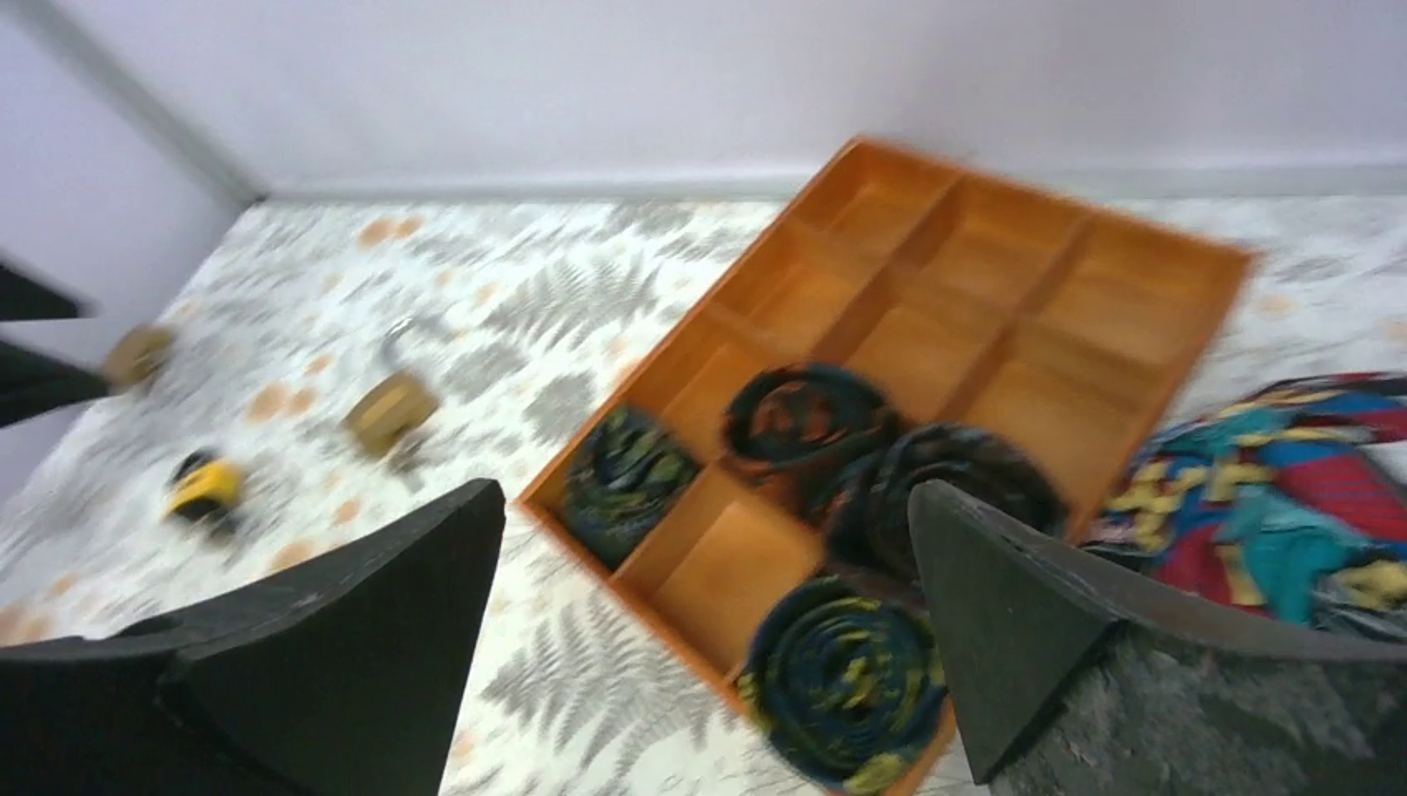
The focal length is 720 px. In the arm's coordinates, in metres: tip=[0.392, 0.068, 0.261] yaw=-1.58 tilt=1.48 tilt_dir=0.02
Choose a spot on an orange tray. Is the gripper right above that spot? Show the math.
Orange tray: pixel (707, 514)
Going straight down, the gripper lands at: (854, 707)
Error right in the image ~ -0.076 m
Error up in the image ~ 0.114 m
Image right, in the arm's axes = (cos(yaw), sin(yaw)) = (cos(-1.58), sin(-1.58)) = (-0.009, -1.000)
Image up, in the arm's axes = (-sin(yaw), cos(yaw)) = (1.000, -0.009)
Move = error right * image right + error up * image up = -0.076 * (-0.009, -1.000) + 0.114 * (1.000, -0.009) = (0.115, 0.075) m
Goal = tip + move = (0.392, 0.068) + (0.115, 0.075) = (0.507, 0.143) m
Length of the move = sqrt(0.115**2 + 0.075**2) = 0.137 m
Lined up (within 0.02 m)? 0.137 >= 0.02, so no
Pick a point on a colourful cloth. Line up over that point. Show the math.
Colourful cloth: pixel (1278, 499)
Going straight down, the gripper lands at: (854, 707)
Error right in the image ~ 0.188 m
Error up in the image ~ 0.067 m
Image right, in the arm's axes = (cos(yaw), sin(yaw)) = (cos(-1.58), sin(-1.58)) = (-0.009, -1.000)
Image up, in the arm's axes = (-sin(yaw), cos(yaw)) = (1.000, -0.009)
Move = error right * image right + error up * image up = 0.188 * (-0.009, -1.000) + 0.067 * (1.000, -0.009) = (0.065, -0.189) m
Goal = tip + move = (0.392, 0.068) + (0.065, -0.189) = (0.457, -0.121) m
Length of the move = sqrt(0.065**2 + (-0.189)**2) = 0.200 m
Lined up before moving (within 0.02 m)? 0.200 >= 0.02, so no
